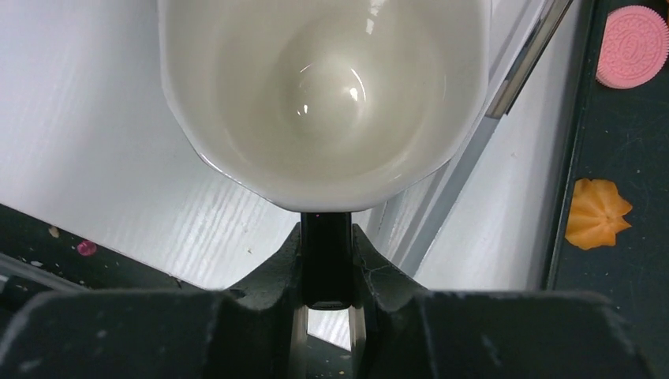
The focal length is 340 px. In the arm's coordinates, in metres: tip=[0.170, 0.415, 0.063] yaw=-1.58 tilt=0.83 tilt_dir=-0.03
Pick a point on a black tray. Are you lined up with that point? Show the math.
Black tray: pixel (618, 133)
Where the gripper would land, going straight down: (329, 229)
Gap right in the picture ≈ 0.174 m
Gap up in the picture ≈ 0.048 m
Picture right, in the arm's axes = (cos(yaw), sin(yaw)) = (cos(-1.58), sin(-1.58)) = (-0.009, -1.000)
Picture up, in the arm's axes = (-sin(yaw), cos(yaw)) = (1.000, -0.009)
Move = gap right × picture right + gap up × picture up = 0.174 × (-0.009, -1.000) + 0.048 × (1.000, -0.009) = (0.046, -0.174) m
Target = tip + move = (0.170, 0.415) + (0.046, -0.174) = (0.216, 0.241) m
Distance to move = √(0.046² + (-0.174)²) = 0.180 m
Lined up (within 0.02 m)? 0.180 ≥ 0.02, so no
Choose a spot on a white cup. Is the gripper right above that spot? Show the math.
White cup: pixel (323, 91)
Where the gripper would land, going straight down: (329, 229)
Gap right in the picture ≈ -0.002 m
Gap up in the picture ≈ 0.056 m
Picture right, in the arm's axes = (cos(yaw), sin(yaw)) = (cos(-1.58), sin(-1.58)) = (-0.009, -1.000)
Picture up, in the arm's axes = (-sin(yaw), cos(yaw)) = (1.000, -0.009)
Move = gap right × picture right + gap up × picture up = -0.002 × (-0.009, -1.000) + 0.056 × (1.000, -0.009) = (0.056, 0.001) m
Target = tip + move = (0.170, 0.415) + (0.056, 0.001) = (0.226, 0.416) m
Distance to move = √(0.056² + 0.001²) = 0.056 m
Lined up (within 0.02 m)? 0.056 ≥ 0.02, so no
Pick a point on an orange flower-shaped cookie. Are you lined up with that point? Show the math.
Orange flower-shaped cookie: pixel (598, 211)
Where the gripper would land, going straight down: (329, 229)
Gap right in the picture ≈ 0.156 m
Gap up in the picture ≈ 0.002 m
Picture right, in the arm's axes = (cos(yaw), sin(yaw)) = (cos(-1.58), sin(-1.58)) = (-0.009, -1.000)
Picture up, in the arm's axes = (-sin(yaw), cos(yaw)) = (1.000, -0.009)
Move = gap right × picture right + gap up × picture up = 0.156 × (-0.009, -1.000) + 0.002 × (1.000, -0.009) = (0.001, -0.156) m
Target = tip + move = (0.170, 0.415) + (0.001, -0.156) = (0.171, 0.259) m
Distance to move = √(0.001² + (-0.156)²) = 0.156 m
Lined up (within 0.02 m)? 0.156 ≥ 0.02, so no
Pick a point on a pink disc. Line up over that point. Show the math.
Pink disc: pixel (635, 43)
Where the gripper would land, going straight down: (329, 229)
Gap right in the picture ≈ 0.173 m
Gap up in the picture ≈ 0.097 m
Picture right, in the arm's axes = (cos(yaw), sin(yaw)) = (cos(-1.58), sin(-1.58)) = (-0.009, -1.000)
Picture up, in the arm's axes = (-sin(yaw), cos(yaw)) = (1.000, -0.009)
Move = gap right × picture right + gap up × picture up = 0.173 × (-0.009, -1.000) + 0.097 × (1.000, -0.009) = (0.095, -0.174) m
Target = tip + move = (0.170, 0.415) + (0.095, -0.174) = (0.265, 0.241) m
Distance to move = √(0.095² + (-0.174)²) = 0.198 m
Lined up before moving (within 0.02 m)? 0.198 ≥ 0.02, so no
